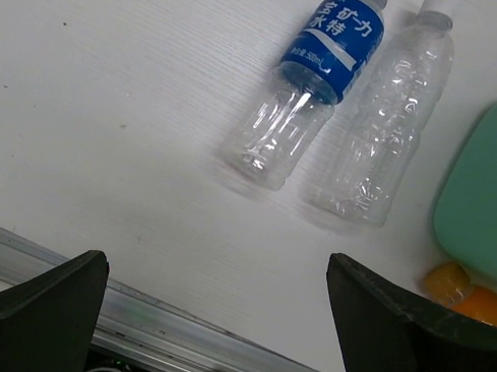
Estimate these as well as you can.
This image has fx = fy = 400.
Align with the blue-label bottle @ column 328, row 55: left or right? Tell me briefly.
Easy: right.
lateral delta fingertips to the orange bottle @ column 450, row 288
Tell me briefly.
From here, 22.0 cm right.
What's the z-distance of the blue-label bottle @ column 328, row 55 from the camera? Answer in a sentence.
Its depth is about 31.2 cm.
